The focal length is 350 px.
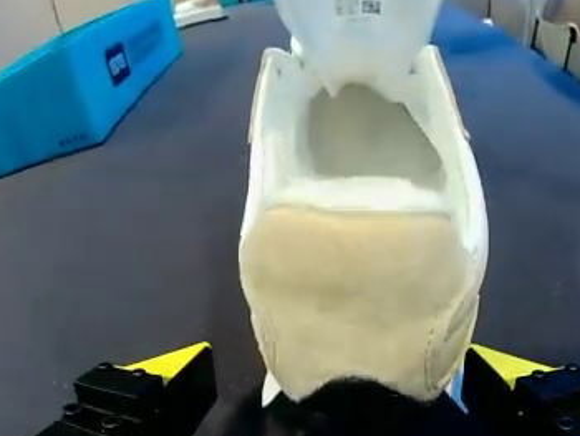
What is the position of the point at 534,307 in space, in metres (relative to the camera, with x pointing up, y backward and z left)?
(-0.050, -0.152, -0.131)

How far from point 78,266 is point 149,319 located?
98 mm

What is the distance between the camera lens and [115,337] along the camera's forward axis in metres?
0.190

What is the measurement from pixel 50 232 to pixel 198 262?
0.183 m

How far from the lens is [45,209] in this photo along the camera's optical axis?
314 mm

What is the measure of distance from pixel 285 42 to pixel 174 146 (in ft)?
1.128

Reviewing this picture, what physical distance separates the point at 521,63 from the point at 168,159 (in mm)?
485

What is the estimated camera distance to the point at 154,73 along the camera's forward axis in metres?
0.531

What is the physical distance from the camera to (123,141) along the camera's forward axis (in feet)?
1.253

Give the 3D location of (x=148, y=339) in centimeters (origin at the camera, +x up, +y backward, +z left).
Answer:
(-7.0, -18.7, 8.5)

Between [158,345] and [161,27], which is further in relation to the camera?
[161,27]

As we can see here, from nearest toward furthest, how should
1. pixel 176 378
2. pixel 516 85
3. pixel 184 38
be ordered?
pixel 176 378, pixel 516 85, pixel 184 38

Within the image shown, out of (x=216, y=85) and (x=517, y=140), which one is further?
(x=216, y=85)

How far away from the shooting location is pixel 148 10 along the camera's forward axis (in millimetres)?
492

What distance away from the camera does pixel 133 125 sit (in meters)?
0.413

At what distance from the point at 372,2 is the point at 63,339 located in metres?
0.262

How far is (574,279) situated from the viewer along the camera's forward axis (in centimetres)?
15.5

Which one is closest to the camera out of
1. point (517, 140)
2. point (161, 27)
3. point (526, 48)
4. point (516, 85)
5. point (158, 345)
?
point (158, 345)

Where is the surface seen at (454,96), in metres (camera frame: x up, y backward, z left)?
(0.133, -0.333, -0.175)

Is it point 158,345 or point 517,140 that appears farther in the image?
point 517,140

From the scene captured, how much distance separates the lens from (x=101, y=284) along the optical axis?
0.224m

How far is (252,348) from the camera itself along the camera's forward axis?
173 millimetres

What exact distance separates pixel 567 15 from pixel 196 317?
6.798 ft
